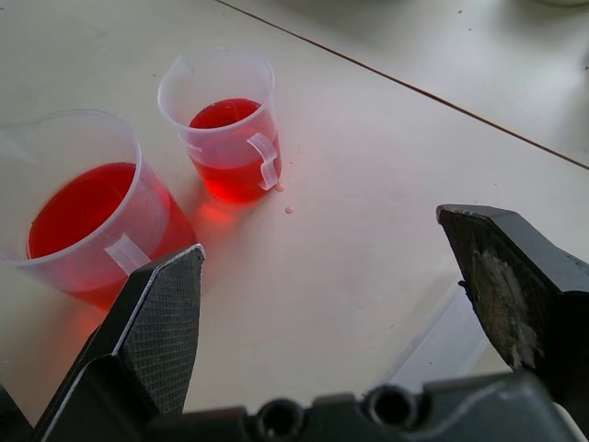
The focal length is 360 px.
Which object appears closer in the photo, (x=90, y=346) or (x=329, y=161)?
(x=90, y=346)

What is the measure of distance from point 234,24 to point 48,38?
0.656 feet

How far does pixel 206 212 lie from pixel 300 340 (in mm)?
116

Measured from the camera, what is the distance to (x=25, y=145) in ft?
0.71

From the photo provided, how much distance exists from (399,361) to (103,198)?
21.5 cm

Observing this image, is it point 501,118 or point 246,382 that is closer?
point 246,382

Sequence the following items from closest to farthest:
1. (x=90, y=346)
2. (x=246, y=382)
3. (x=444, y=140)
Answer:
(x=90, y=346), (x=246, y=382), (x=444, y=140)

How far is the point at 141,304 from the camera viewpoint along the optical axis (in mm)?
70

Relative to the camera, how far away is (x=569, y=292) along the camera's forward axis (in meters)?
0.06

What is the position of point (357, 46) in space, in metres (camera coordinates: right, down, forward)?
(0.067, -0.173, 0.360)

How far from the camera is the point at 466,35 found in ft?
1.20

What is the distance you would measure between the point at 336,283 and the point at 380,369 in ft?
0.20

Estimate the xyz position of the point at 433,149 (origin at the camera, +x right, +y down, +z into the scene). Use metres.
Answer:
(0.118, -0.058, 0.299)

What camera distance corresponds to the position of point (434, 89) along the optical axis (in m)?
0.33

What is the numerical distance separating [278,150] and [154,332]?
0.21m

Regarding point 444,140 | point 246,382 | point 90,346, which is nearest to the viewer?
point 90,346

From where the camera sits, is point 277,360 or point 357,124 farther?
point 357,124

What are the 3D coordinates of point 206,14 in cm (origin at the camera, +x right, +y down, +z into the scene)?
(-9.0, -22.3, 39.0)

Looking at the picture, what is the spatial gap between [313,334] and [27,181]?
0.20 m

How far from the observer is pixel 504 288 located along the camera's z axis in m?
0.07

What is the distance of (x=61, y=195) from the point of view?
23.4 cm

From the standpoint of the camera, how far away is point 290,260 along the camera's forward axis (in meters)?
0.26

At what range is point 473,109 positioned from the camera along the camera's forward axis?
12.58 inches
